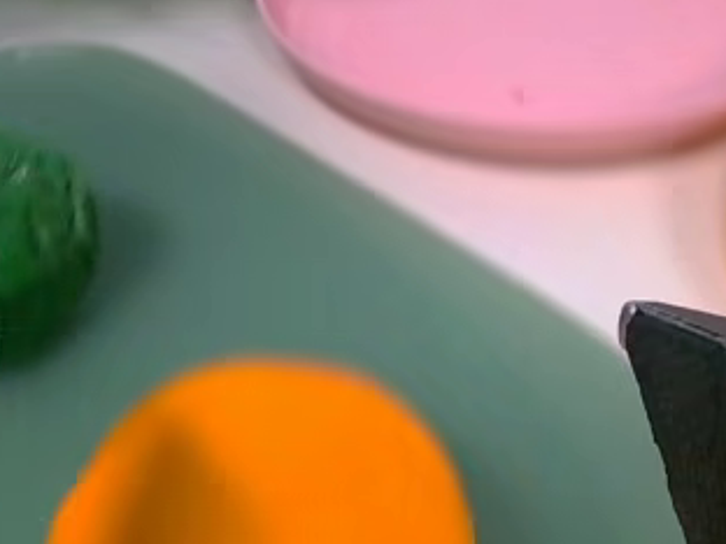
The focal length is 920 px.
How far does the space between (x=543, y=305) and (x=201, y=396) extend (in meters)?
0.13

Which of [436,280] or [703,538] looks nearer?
[703,538]

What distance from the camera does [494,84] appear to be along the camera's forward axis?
0.32 meters

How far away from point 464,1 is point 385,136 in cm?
8.9

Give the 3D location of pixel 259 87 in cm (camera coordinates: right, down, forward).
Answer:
(-3.7, -6.6, 32.7)

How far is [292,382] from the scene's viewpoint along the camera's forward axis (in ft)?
0.49

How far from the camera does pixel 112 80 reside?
0.33 metres

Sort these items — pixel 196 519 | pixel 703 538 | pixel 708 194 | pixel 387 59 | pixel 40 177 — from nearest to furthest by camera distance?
pixel 703 538, pixel 196 519, pixel 40 177, pixel 708 194, pixel 387 59

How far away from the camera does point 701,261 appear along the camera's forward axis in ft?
0.86

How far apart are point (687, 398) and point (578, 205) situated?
192mm

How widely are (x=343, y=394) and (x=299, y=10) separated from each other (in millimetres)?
242

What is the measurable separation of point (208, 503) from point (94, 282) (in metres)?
0.14

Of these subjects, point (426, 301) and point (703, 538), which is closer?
point (703, 538)

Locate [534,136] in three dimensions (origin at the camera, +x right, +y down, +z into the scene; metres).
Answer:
(0.050, -0.040, 0.286)

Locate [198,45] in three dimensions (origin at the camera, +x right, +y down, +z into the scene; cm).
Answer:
(-6.3, -8.7, 34.9)

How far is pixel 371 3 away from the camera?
363 millimetres

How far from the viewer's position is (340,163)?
0.970 ft

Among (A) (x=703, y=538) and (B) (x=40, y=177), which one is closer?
(A) (x=703, y=538)

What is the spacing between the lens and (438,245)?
0.882 feet

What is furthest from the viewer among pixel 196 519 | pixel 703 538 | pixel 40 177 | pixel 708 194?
pixel 708 194

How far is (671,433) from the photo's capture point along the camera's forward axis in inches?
3.82

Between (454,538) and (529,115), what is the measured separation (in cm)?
19.7

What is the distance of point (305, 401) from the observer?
0.479 ft
